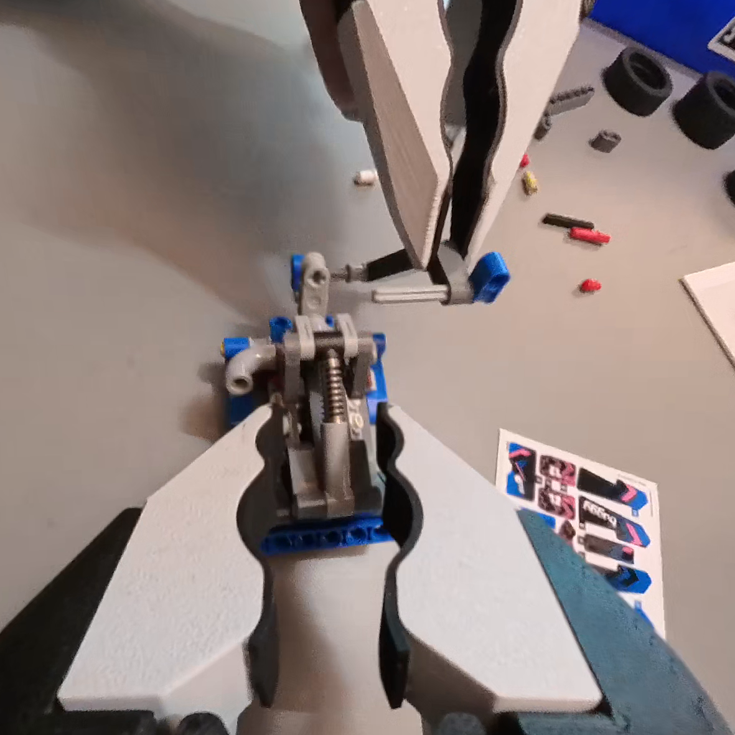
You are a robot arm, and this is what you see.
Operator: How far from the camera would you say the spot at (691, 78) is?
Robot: 43.3 cm
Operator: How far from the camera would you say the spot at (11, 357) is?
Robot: 15.7 cm
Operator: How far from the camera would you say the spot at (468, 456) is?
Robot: 20.7 cm
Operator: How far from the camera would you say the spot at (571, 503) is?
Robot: 21.5 cm
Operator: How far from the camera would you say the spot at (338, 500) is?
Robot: 13.4 cm
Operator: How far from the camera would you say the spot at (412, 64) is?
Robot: 13.9 cm
